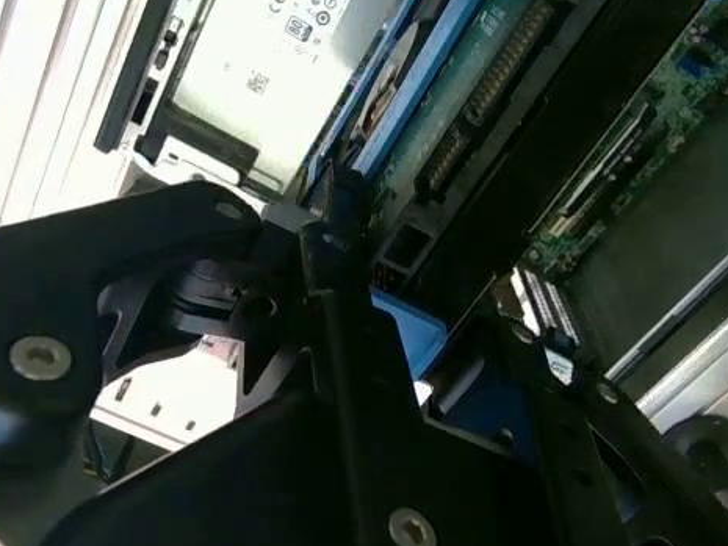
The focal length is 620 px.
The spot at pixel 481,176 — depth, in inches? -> approximately 4.7 in
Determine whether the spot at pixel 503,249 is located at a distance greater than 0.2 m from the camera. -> no
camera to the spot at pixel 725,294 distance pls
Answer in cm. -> approximately 35.8 cm
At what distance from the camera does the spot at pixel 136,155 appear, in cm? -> approximately 32.9 cm
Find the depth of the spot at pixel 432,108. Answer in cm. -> approximately 13.7 cm
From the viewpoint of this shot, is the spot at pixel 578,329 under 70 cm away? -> yes
